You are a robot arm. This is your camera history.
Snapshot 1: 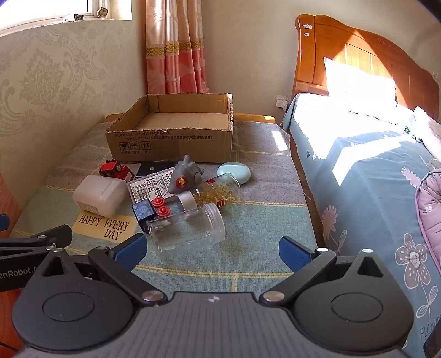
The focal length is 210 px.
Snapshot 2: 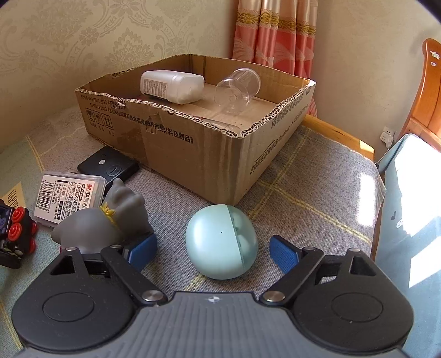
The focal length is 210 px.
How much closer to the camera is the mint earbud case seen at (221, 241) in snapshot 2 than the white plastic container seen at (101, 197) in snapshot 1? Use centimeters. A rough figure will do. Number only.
15
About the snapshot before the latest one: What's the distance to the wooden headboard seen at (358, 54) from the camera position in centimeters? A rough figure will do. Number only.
99
